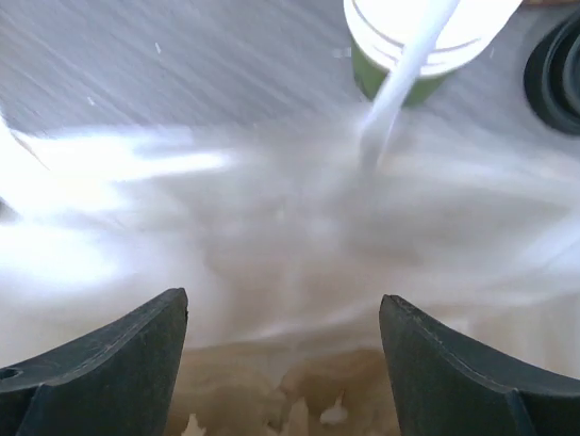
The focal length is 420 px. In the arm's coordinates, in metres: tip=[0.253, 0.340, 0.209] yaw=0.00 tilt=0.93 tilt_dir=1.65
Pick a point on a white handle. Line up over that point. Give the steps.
White handle: pixel (397, 85)
Spot straight below the gripper: (308, 290)
Gap right in the picture ≈ 0.059 m
Gap up in the picture ≈ 0.130 m
Picture right, in the arm's axes = (cos(yaw), sin(yaw)) = (cos(0.00), sin(0.00)) = (1.000, 0.000)
Picture up, in the arm's axes = (-sin(yaw), cos(yaw)) = (0.000, 1.000)
Move = gap right × picture right + gap up × picture up = 0.059 × (1.000, 0.000) + 0.130 × (0.000, 1.000) = (0.059, 0.130) m
Goal = tip + move = (0.253, 0.340) + (0.059, 0.130) = (0.312, 0.470) m
Distance to move = √(0.059² + 0.130²) = 0.143 m
Lined up before moving (within 0.02 m)? 0.143 ≥ 0.02, so no
